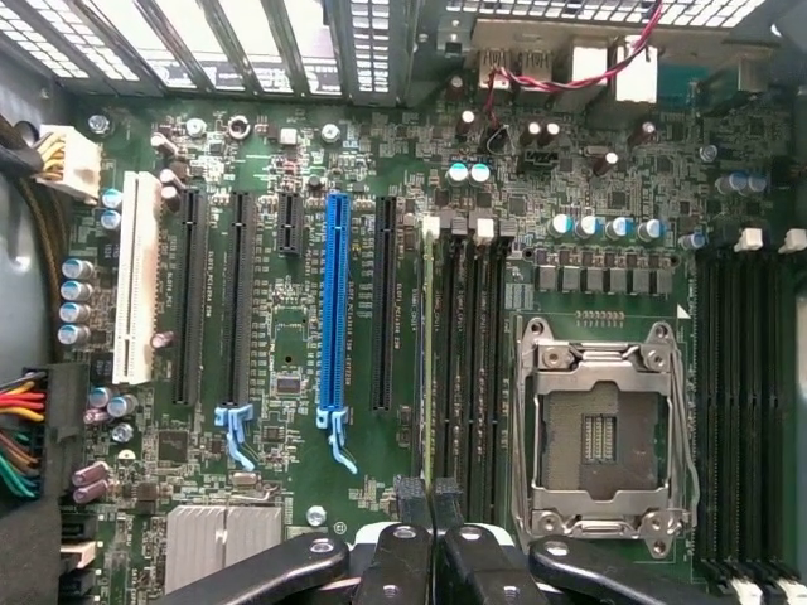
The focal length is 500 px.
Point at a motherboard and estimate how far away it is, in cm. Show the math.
Pixel: (332, 303)
Opposite edges: (66, 351), (791, 349)
Size in pixels = √((791 - 66)² + (351 - 349)²) = 725 px
Physical size ≈ 31.8 cm
Distance from the camera = focal length × physical size / size in pixels = 500 × 31.8 / 725 = 21.9 cm
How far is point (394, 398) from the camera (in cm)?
21.4
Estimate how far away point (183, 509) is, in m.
0.200
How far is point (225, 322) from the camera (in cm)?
20.4
